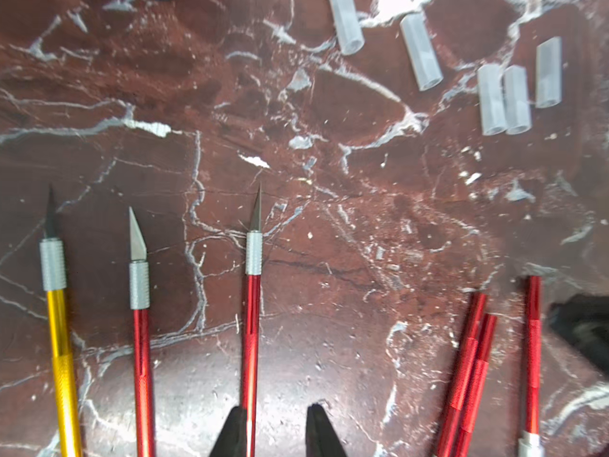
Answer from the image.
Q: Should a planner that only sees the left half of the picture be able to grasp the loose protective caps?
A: no
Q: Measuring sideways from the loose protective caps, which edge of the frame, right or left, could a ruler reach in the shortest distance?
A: right
